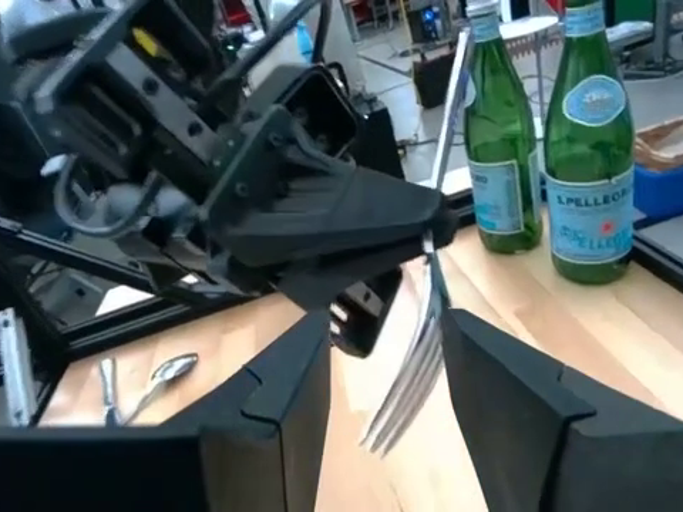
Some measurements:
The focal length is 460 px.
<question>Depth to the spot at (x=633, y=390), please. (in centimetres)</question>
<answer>36.9</answer>
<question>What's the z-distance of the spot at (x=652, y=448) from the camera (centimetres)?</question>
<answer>4.4</answer>
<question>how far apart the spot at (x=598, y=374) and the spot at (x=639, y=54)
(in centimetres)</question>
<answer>505.5</answer>
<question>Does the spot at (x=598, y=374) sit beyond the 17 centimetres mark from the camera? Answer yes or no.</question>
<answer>yes</answer>
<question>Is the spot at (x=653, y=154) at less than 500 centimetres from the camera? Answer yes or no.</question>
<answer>yes</answer>
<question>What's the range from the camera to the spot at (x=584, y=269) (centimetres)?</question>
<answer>48.0</answer>
